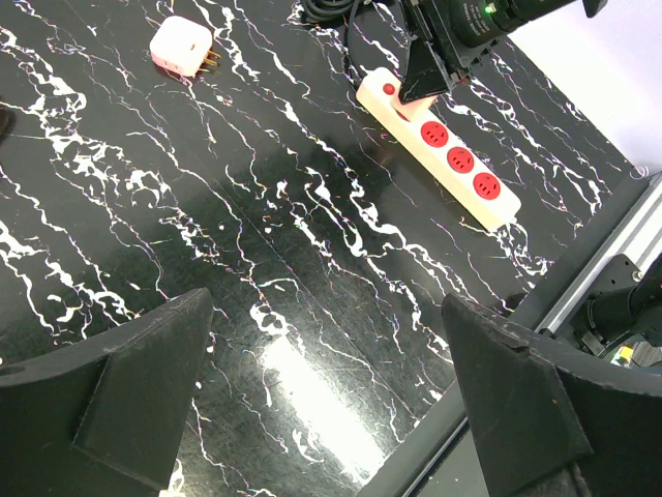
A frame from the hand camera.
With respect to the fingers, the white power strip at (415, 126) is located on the right.
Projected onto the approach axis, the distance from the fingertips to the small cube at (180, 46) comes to 40 centimeters.
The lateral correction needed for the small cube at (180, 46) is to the left.
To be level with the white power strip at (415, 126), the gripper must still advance 35 centimeters.
